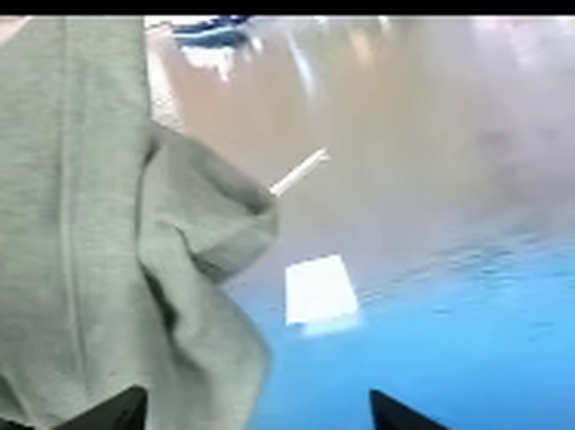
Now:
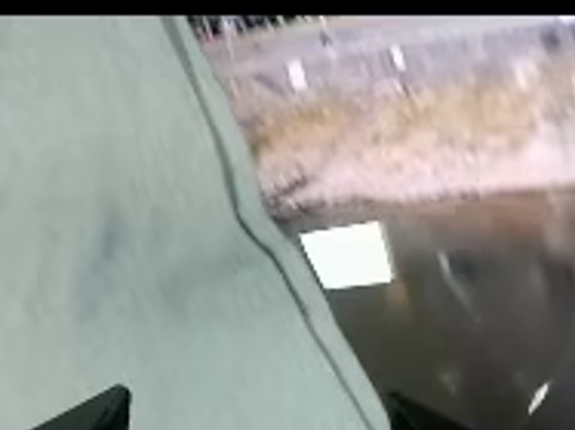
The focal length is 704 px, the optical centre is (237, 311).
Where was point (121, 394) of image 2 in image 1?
on the gripper
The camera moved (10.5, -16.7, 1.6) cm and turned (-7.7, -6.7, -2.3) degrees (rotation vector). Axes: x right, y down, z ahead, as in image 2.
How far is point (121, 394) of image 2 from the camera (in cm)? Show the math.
Same point in image 1: it moves with the camera, so can't triangulate
Estimated depth ≈ 18.9 cm
